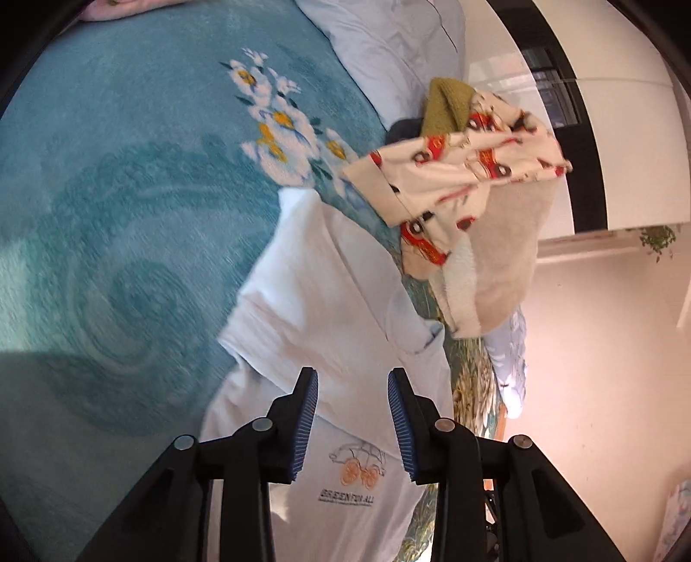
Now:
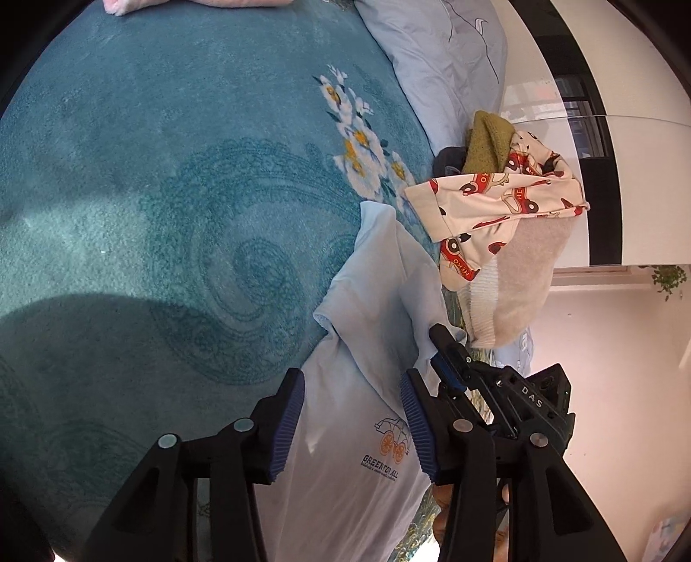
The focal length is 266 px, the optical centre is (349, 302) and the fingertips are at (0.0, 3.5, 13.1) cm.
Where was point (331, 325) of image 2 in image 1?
[238, 352]
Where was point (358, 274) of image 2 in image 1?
[274, 281]
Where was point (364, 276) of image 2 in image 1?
[282, 282]
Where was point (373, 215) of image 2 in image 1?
[291, 205]
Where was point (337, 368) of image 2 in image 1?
[261, 401]
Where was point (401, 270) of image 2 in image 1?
[339, 266]
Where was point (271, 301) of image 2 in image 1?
[160, 334]
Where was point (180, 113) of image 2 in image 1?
[59, 141]
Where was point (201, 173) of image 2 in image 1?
[74, 202]
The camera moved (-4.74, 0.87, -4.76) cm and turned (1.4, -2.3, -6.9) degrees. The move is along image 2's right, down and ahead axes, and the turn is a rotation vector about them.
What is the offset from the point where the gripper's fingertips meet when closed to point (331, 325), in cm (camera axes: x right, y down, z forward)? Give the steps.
Same point in image 1: (238, 352)
Lens distortion: too large to triangulate
Depth by eye ≈ 19.2 cm
Right of the camera = (x - centre x) * depth / focal length = (331 - 349) * 19.2 / 266 = -1.3 cm
Down from the camera = (y - centre y) * depth / focal length = (325 - 302) * 19.2 / 266 = 1.7 cm
From the fingertips = (right, down, depth) - fingertips = (-1.3, 1.7, 19.2) - (0.0, 3.5, 13.1) = (-1.3, -1.8, 6.1) cm
If I closed now, would that point be between the fingertips? no
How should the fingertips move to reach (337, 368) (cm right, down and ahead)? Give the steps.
Same point in image 1: (261, 401)
Lens distortion: too large to triangulate
Depth by eye ≈ 20.1 cm
Right of the camera = (x - centre x) * depth / focal length = (337 - 349) * 20.1 / 266 = -0.9 cm
Down from the camera = (y - centre y) * depth / focal length = (368 - 302) * 20.1 / 266 = 5.0 cm
From the fingertips = (right, down, depth) - fingertips = (-0.9, 5.0, 20.1) - (0.0, 3.5, 13.1) = (-0.9, 1.5, 7.0) cm
If I closed now, would that point be between the fingertips? no
